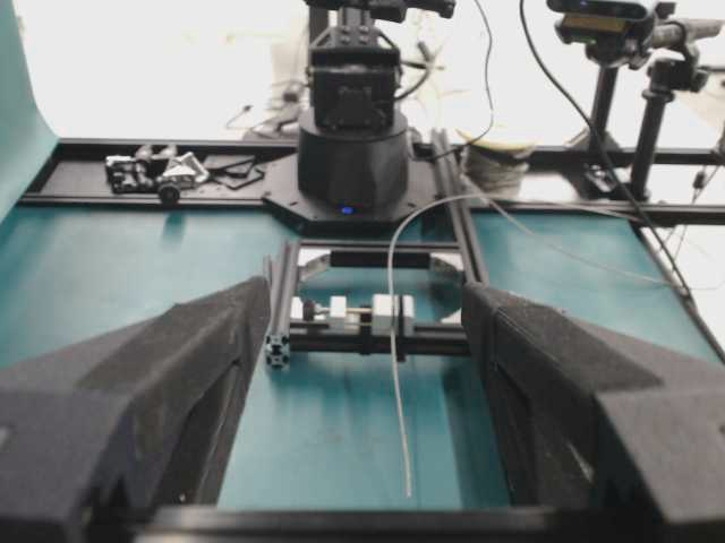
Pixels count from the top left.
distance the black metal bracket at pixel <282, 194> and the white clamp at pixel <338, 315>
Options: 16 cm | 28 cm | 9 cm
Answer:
28 cm
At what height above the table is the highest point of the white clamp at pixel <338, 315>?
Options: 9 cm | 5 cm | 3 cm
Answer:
5 cm
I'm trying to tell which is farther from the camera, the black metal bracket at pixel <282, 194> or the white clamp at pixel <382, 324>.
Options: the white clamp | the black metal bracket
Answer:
the black metal bracket
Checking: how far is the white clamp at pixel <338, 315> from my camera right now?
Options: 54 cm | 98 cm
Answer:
54 cm
